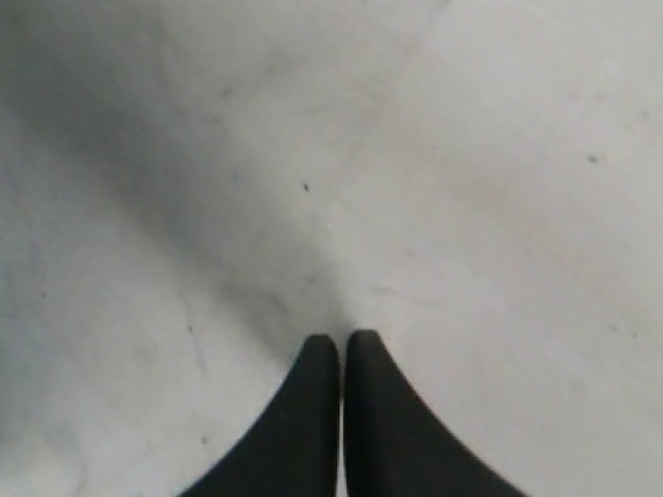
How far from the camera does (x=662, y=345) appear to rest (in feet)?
0.354

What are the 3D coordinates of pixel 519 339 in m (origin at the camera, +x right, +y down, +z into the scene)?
(0.036, 0.017, 0.118)

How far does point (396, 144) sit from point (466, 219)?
0.87 inches

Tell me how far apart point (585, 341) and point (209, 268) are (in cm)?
8.4

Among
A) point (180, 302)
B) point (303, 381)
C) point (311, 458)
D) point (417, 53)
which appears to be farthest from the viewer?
point (180, 302)

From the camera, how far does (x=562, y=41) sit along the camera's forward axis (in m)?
0.115

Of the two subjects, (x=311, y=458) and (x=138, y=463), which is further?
(x=138, y=463)

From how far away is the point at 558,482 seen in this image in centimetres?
11.5

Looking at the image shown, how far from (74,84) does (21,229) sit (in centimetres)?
4.3

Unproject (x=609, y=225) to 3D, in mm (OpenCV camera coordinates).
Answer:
(51, -4, 111)

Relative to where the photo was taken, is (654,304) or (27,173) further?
(27,173)

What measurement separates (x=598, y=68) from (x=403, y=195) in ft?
0.146

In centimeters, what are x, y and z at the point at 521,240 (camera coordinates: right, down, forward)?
(3.7, -0.2, 11.8)

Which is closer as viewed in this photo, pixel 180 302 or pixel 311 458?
pixel 311 458

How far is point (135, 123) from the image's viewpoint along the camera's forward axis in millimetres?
158

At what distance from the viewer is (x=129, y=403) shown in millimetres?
155

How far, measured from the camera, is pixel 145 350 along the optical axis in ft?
0.505

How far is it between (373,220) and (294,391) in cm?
4.7

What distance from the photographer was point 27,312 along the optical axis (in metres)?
0.170

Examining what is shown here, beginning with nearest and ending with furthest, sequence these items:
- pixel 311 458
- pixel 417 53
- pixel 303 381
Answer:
pixel 311 458
pixel 303 381
pixel 417 53

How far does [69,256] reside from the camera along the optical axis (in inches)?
6.49

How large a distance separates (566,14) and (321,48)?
5.2cm

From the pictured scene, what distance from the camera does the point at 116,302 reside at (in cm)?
15.8
